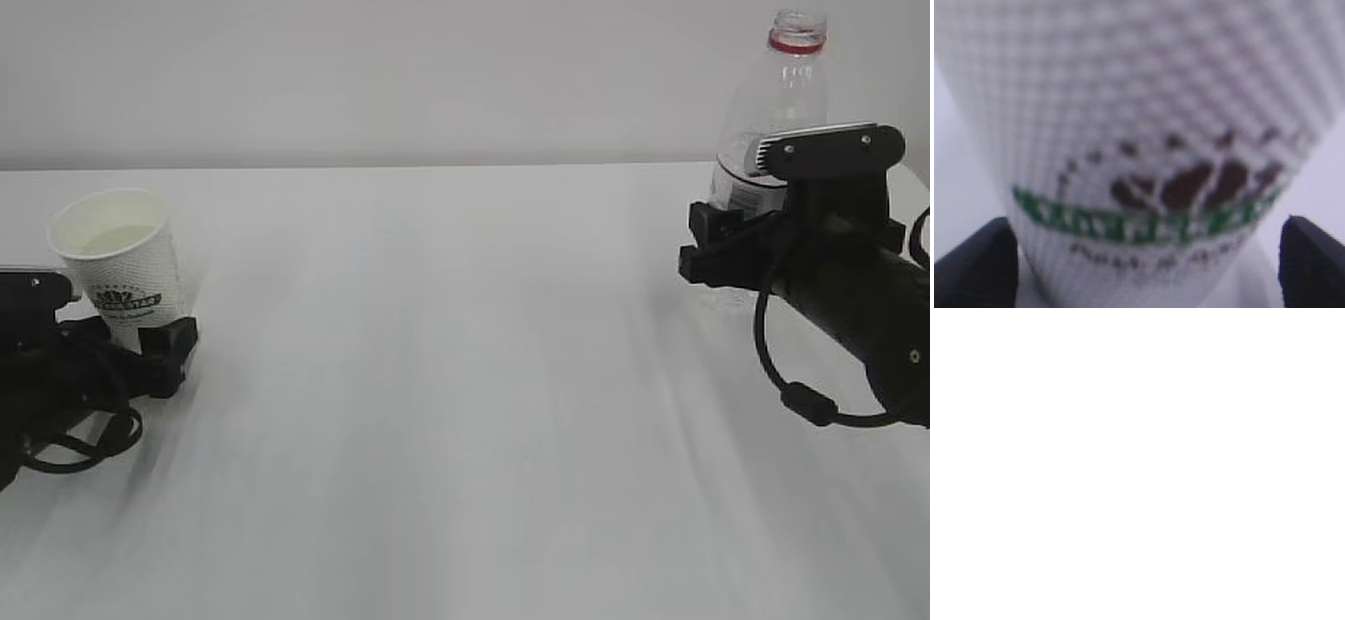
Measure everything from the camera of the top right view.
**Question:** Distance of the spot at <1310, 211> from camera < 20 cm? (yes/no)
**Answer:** yes

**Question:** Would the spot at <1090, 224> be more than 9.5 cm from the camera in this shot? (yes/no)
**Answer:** no

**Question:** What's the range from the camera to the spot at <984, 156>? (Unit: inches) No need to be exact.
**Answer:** Around 6 in.

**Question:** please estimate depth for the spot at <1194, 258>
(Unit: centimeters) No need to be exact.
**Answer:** The camera is 8 cm from the spot at <1194, 258>.

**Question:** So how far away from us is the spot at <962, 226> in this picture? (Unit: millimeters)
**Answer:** Estimated at 134 mm.

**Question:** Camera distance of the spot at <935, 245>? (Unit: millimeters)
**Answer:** Approximately 129 mm.

